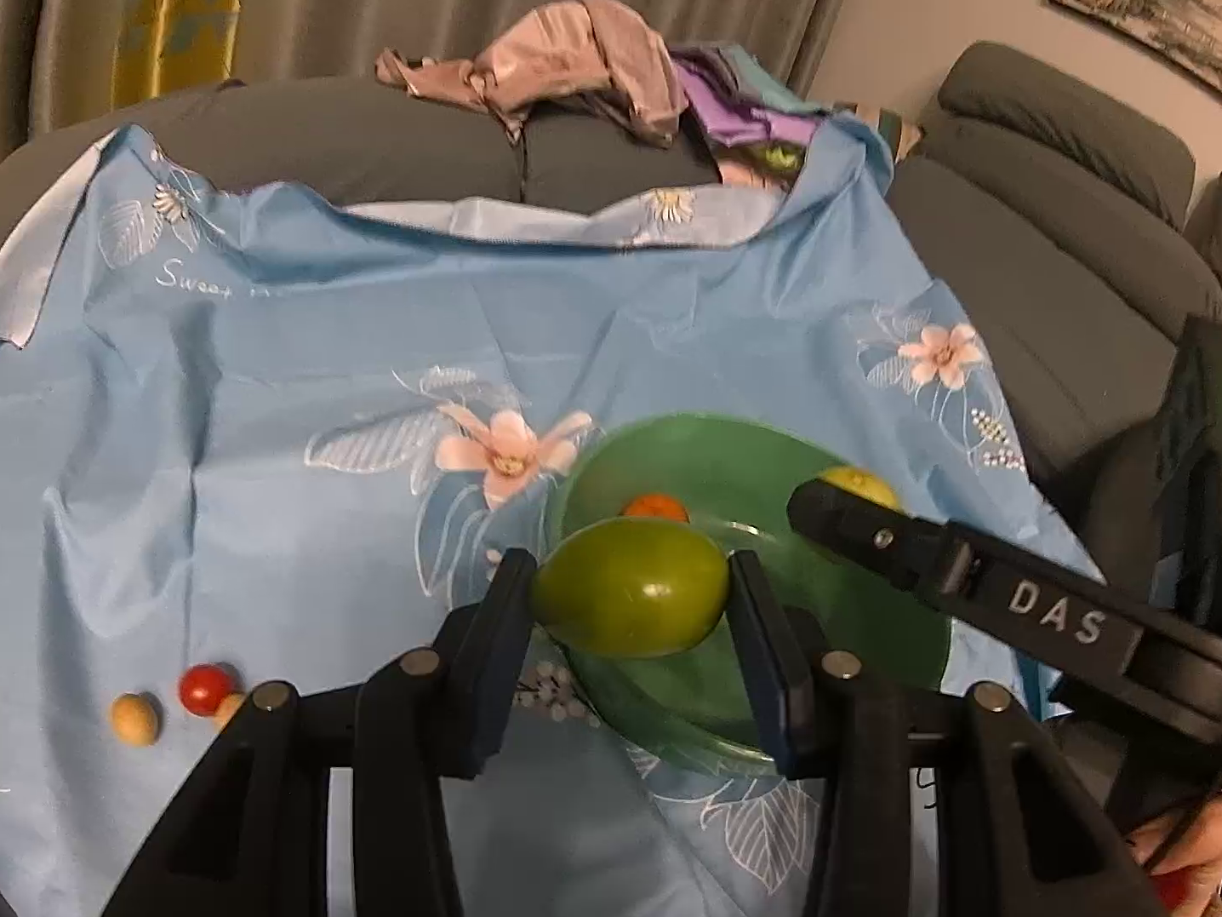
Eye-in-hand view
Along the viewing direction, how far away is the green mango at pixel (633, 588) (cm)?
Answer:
10.0 cm.
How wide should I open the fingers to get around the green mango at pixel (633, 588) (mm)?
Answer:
42 mm.
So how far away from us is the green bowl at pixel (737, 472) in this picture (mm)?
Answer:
319 mm.
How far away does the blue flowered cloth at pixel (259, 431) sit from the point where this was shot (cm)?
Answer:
27.1 cm.
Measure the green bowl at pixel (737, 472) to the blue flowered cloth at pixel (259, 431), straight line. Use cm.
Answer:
30.9 cm.
